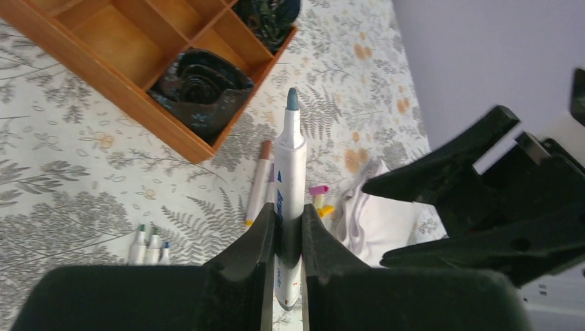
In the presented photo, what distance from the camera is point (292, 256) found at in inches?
4.89

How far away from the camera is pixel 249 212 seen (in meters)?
0.38

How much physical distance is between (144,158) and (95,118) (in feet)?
0.19

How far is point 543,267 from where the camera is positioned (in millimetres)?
175

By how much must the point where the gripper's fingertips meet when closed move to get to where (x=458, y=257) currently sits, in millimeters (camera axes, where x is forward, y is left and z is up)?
(37, -107, -37)

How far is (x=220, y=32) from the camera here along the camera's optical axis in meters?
0.39

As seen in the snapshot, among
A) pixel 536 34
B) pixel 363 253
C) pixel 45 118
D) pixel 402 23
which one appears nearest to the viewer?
pixel 45 118

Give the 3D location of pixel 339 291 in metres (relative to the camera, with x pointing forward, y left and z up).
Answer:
(0.032, -0.005, -0.014)

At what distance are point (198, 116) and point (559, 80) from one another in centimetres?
79.1

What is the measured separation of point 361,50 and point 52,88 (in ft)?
1.87

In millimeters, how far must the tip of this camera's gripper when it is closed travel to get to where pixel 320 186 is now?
302

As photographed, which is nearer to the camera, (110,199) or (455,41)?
(110,199)

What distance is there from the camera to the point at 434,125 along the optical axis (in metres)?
0.85

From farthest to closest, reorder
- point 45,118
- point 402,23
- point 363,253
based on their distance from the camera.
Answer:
point 402,23 → point 363,253 → point 45,118

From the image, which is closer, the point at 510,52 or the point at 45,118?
the point at 45,118

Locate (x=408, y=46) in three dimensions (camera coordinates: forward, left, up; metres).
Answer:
(0.870, -0.339, 0.358)

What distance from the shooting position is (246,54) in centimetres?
40.7

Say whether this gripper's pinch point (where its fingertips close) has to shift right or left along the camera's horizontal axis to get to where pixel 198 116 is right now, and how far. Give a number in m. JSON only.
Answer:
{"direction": "left", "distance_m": 0.088}

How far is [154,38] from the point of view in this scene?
32.9 centimetres

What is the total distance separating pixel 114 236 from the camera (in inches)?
10.87

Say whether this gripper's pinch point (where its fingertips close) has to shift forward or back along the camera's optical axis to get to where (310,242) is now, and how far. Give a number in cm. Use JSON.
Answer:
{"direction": "back", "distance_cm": 5.8}

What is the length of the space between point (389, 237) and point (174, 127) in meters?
0.42

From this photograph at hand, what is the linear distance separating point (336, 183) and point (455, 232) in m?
0.28

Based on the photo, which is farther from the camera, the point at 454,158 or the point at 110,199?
the point at 110,199

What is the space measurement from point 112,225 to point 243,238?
241mm

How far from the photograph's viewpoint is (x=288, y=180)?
0.11 m

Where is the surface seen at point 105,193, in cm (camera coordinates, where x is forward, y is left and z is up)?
(27.8, 17.7, -2.4)
